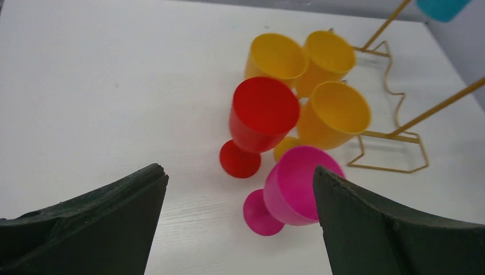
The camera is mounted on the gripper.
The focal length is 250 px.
**remaining gripper advance to the red cup at (x=265, y=108)? In centimeters, please. Roughly is fine.**
approx. 16 cm

**What lateral offset separates the red cup at (x=265, y=108) from the gripper's fingertips? In centimeters, please. Roughly is fine.**
right by 3 cm

